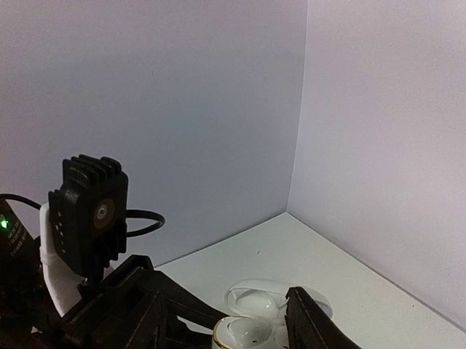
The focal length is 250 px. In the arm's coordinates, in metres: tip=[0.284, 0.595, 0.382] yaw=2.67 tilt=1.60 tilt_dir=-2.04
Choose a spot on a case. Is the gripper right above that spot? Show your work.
Case: pixel (244, 336)
Spot straight below the gripper: (225, 324)
Offset right in the image ≈ 0.008 m
Offset up in the image ≈ -0.007 m
Image right, in the arm's axes = (cos(yaw), sin(yaw)) = (cos(2.67), sin(2.67)) = (-0.891, 0.454)
Image up, in the arm's axes = (-sin(yaw), cos(yaw)) = (-0.454, -0.891)
Move = offset right * image right + offset up * image up = 0.008 * (-0.891, 0.454) + (-0.007) * (-0.454, -0.891) = (-0.004, 0.010) m
Goal = tip + move = (0.284, 0.595) + (-0.004, 0.010) = (0.280, 0.605) m
Length of the move = sqrt((-0.004)^2 + 0.010^2) = 0.011 m
Lined up (within 0.02 m)? 0.011 < 0.02, so yes
